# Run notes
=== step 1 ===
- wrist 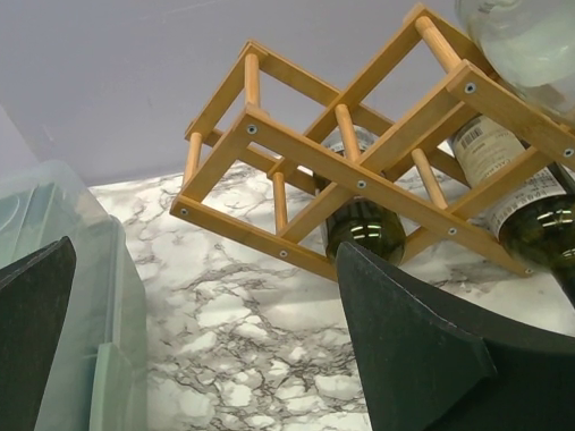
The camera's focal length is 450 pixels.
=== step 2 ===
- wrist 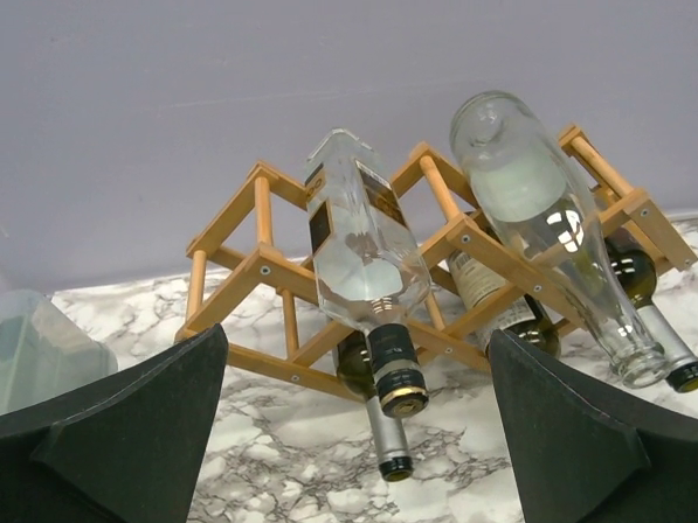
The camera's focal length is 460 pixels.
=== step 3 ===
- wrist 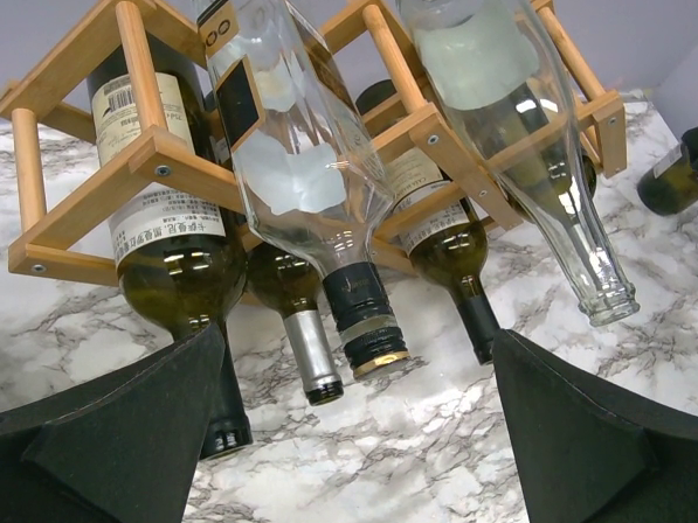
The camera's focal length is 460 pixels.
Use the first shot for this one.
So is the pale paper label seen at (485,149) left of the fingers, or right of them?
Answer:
Right
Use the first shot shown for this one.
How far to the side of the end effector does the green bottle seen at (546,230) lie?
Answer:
10.4 inches right
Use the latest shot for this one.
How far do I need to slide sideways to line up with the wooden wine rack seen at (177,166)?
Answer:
3.5 inches left
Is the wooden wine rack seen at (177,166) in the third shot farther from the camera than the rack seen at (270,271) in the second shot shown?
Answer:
No
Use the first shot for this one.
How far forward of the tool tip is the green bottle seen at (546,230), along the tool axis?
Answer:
4.8 inches
